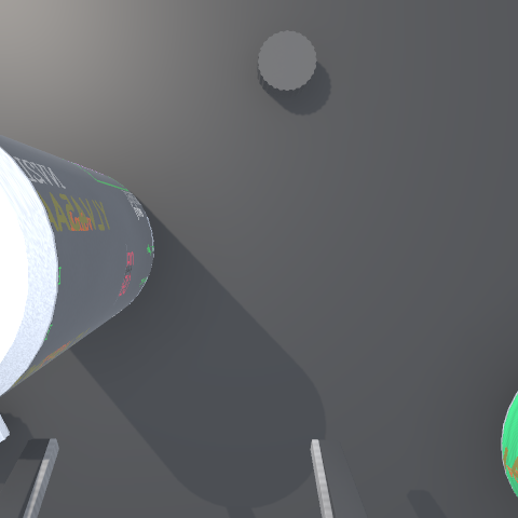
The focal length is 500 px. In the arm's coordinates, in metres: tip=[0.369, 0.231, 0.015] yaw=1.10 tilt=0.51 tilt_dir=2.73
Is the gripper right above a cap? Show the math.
Cap: at (286, 64)
Where the gripper would land: (205, 361)
Offset right in the picture ~ 0.033 m
Offset up in the picture ~ 0.123 m
Picture right, in the arm's axes = (cos(yaw), sin(yaw)) = (cos(1.10), sin(1.10)) = (0.454, 0.891)
Picture up, in the arm's axes = (-sin(yaw), cos(yaw)) = (-0.891, 0.454)
Move = offset right * picture right + offset up * picture up = 0.033 * (0.454, 0.891) + 0.123 * (-0.891, 0.454) = (-0.095, 0.085) m
Goal = tip + move = (0.369, 0.231) + (-0.095, 0.085) = (0.274, 0.316) m
Distance to move = sqrt((-0.095)**2 + 0.085**2) = 0.127 m
Lined up (within 0.02 m)? 0.127 >= 0.02, so no
